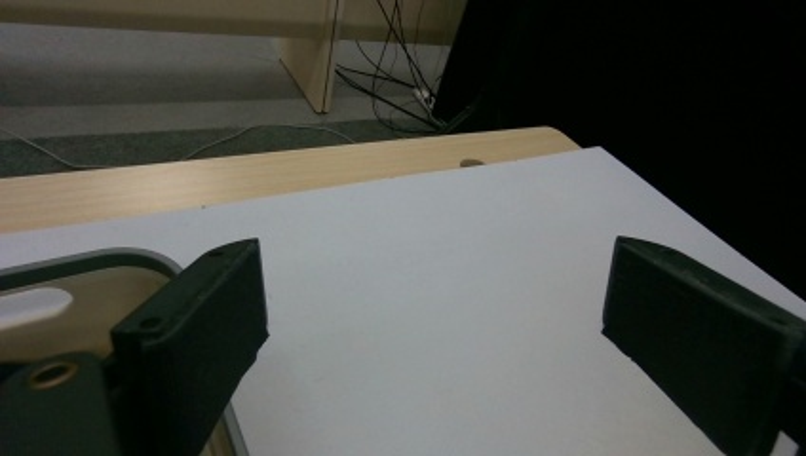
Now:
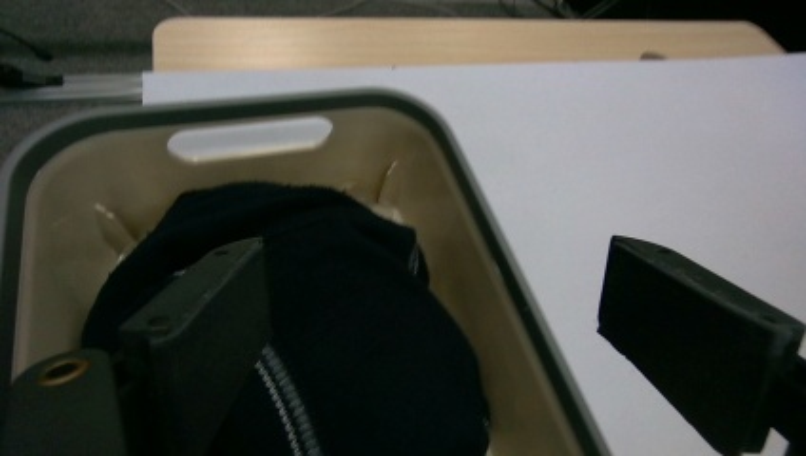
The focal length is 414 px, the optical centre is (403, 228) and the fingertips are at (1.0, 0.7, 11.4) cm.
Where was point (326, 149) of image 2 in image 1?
[71, 315]
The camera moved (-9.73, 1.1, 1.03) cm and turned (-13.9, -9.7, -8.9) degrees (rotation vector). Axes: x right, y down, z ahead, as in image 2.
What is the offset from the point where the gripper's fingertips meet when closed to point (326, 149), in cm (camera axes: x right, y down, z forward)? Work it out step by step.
Same point in image 1: (71, 315)
Lens distortion: small
Without the rotation = (71, 315) rotated by (13.9, 9.7, 8.9) degrees = (174, 168)
Shift in x = 174 - 326 = -152 px
Pixels from centre = 174 - 403 = -229 px
Depth = (focal length * move right - pixels from centre * move ahead) / shift = (414 * (-9.73) - (-229) * 1.03) / (-152) = (-4028.22 - (-235.87)) / (-152) = -3792.35 / (-152) = 24.9 cm
Right of the camera = (x - centre x) * depth / focal length = (326 - 403) * 24.9 / 414 = -4.6 cm
Down from the camera = (y - centre y) * depth / focal length = (149 - 228) * 24.9 / 414 = -4.8 cm
From the fingertips = (right, down, depth) - fingertips = (-4.6, -4.8, 24.9) - (1.0, 0.7, 11.4) = (-5.6, -5.5, 13.5) cm
Between the fingers? no
